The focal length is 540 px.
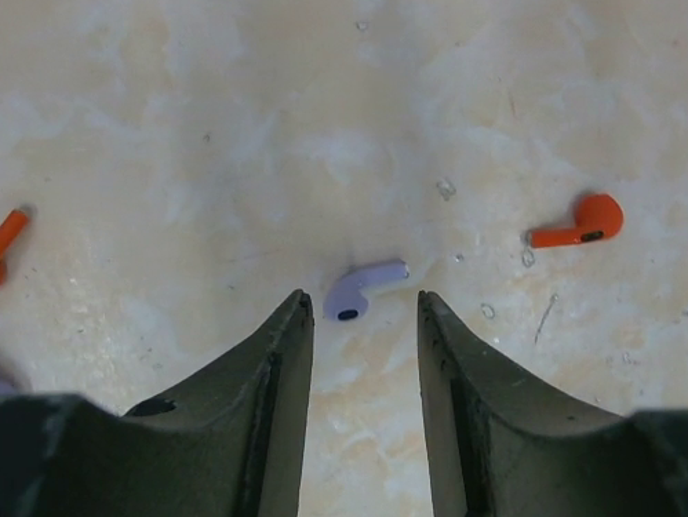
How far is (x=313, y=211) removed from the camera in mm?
186

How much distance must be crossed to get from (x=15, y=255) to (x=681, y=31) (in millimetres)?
243

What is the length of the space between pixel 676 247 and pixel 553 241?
5.2cm

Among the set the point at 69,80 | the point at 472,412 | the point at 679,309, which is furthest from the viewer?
the point at 679,309

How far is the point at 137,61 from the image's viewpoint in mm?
175

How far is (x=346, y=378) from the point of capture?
196 millimetres

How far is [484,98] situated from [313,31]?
0.205ft

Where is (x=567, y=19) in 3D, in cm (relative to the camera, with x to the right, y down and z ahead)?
(7.7, -8.3, 18.0)

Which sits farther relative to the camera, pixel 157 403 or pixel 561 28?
pixel 561 28

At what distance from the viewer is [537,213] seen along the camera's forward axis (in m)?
0.19

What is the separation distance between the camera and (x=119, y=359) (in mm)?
190

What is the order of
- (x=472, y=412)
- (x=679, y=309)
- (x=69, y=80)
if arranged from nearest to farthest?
(x=472, y=412), (x=69, y=80), (x=679, y=309)

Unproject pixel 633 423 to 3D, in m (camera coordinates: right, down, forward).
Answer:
(0.018, 0.010, 0.034)

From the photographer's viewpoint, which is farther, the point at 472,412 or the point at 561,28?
the point at 561,28

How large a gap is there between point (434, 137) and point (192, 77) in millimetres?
84

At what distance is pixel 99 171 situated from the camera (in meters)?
0.18

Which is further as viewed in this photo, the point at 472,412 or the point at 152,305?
the point at 152,305

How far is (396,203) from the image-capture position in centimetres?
18.7

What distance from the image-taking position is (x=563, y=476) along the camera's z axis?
46 millimetres

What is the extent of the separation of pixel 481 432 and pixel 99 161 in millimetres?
160

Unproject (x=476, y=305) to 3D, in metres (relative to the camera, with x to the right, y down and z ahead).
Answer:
(0.048, 0.017, 0.194)

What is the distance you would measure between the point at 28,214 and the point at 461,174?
14.7cm

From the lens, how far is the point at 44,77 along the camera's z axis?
0.571 ft
